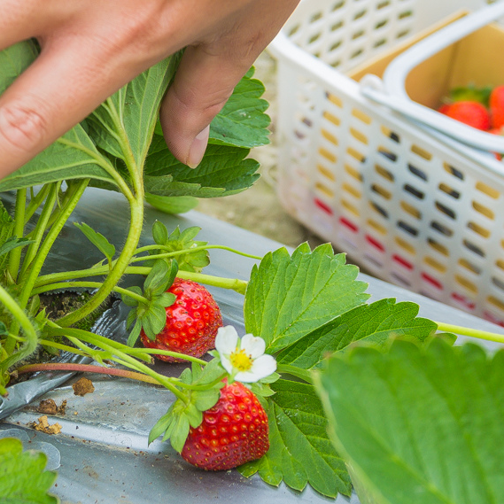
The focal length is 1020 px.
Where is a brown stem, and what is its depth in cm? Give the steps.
Location: (86, 369)
Edges: (19, 368), (157, 382)
Size in the image = √((157 - 19)² + (382 - 368)²) = 139 px
Physical size ≈ 5.1 cm
Depth = focal length × physical size / size in the image = 1020 × 5.1 / 139 = 37.4 cm
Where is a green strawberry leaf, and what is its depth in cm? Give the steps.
Location: (359, 330)
Edges: (275, 357), (433, 321)
Size in the image = √((433 - 275)² + (357 - 321)²) = 162 px
Physical size ≈ 5.8 cm
Depth = focal length × physical size / size in the image = 1020 × 5.8 / 162 = 36.5 cm
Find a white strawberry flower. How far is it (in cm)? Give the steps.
Location: (244, 355)
Edges: (216, 333), (269, 375)
Size in the image = √((269 - 216)² + (375 - 333)²) = 68 px
Physical size ≈ 2.2 cm
Depth = focal length × physical size / size in the image = 1020 × 2.2 / 68 = 33.0 cm
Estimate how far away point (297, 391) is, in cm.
37.1
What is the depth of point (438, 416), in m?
0.261
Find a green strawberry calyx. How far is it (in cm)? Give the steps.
Location: (151, 301)
Edges: (131, 345), (169, 259)
Size in the image = √((169 - 131)² + (345 - 259)²) = 94 px
Physical size ≈ 3.5 cm
Depth = focal length × physical size / size in the image = 1020 × 3.5 / 94 = 38.0 cm
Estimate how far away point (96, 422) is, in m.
0.391
